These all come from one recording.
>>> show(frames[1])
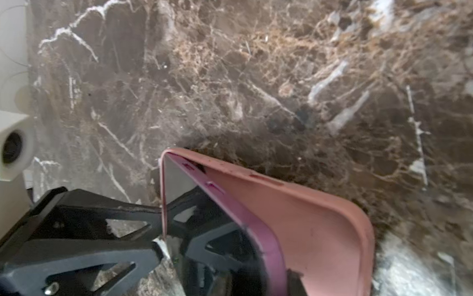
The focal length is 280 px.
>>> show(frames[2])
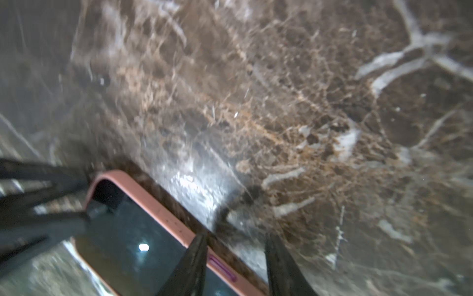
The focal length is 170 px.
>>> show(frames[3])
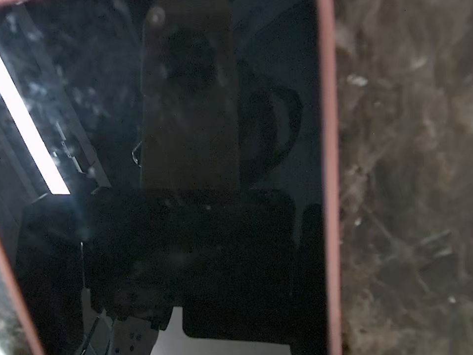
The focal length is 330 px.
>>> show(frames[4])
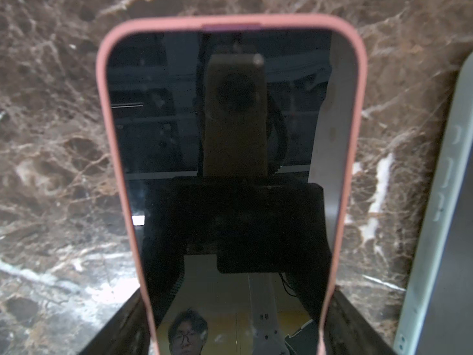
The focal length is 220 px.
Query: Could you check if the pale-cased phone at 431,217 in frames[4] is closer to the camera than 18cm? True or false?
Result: True.
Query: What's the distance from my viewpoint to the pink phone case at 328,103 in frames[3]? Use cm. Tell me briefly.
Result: Looks like 7.7cm.
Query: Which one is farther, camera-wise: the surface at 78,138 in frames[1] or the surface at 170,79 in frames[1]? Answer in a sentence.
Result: The farther one is the surface at 78,138 in frames[1].
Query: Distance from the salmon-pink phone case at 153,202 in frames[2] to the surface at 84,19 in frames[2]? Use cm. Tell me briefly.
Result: About 12.2cm, straight-line.
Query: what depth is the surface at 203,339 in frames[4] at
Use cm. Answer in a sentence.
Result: The depth is 10.0cm.
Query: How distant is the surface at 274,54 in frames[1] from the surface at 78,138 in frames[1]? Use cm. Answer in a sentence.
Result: It comes to 30.8cm.
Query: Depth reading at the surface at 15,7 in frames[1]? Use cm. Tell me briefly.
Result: Approximately 51.1cm.
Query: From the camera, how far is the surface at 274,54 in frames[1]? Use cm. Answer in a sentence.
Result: It's 13.7cm away.
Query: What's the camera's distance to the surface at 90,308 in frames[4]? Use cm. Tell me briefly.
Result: About 11.0cm.
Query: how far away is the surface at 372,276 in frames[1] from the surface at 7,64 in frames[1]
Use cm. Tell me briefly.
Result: Roughly 65.9cm.
